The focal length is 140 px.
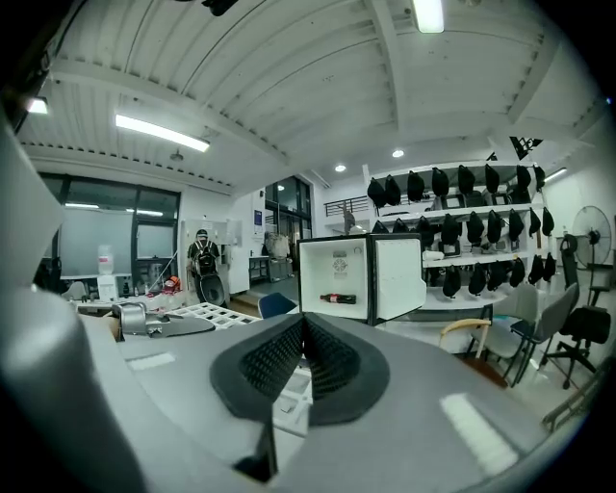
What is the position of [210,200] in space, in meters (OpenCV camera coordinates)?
(-2.570, -1.146, 3.415)

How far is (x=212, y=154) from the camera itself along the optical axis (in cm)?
232.0

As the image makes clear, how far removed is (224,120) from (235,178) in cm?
199.0

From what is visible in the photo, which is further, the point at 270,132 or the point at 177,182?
the point at 177,182

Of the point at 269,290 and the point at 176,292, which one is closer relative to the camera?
the point at 176,292

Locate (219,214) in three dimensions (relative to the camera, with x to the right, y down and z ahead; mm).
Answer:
(-2365, -802, 3617)

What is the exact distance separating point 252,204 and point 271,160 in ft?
7.707

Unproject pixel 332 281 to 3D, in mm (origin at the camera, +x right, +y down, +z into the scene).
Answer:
(202, 293, 1080)

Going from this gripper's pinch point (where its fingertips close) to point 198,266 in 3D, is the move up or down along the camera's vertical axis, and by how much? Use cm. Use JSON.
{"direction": "down", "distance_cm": 29.0}

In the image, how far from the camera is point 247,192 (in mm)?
3758

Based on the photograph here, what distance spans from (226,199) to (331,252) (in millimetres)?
3930

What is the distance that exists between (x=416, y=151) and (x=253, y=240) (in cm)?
532.3

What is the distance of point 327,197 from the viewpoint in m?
6.548

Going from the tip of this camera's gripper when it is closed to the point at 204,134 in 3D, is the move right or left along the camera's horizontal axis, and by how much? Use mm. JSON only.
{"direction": "left", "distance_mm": 1642}

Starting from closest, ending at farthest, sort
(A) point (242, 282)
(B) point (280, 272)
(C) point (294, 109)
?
(C) point (294, 109)
(A) point (242, 282)
(B) point (280, 272)

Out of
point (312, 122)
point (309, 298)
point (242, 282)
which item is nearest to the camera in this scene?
point (309, 298)

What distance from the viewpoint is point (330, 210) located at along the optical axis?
21.340 ft

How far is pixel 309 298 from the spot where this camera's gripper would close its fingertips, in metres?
0.924

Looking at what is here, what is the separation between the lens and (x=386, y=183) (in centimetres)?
130.7

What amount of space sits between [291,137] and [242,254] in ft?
9.781

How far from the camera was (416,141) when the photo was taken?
5.708 ft

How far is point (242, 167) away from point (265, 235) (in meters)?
2.536

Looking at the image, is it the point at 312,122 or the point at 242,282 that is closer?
the point at 312,122

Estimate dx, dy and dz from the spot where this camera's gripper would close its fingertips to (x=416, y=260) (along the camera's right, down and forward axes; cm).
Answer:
(72.1, 5.8, 70.1)

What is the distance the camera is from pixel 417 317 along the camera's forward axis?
5.531ft

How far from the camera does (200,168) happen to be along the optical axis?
271.7cm

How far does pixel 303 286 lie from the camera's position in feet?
3.067
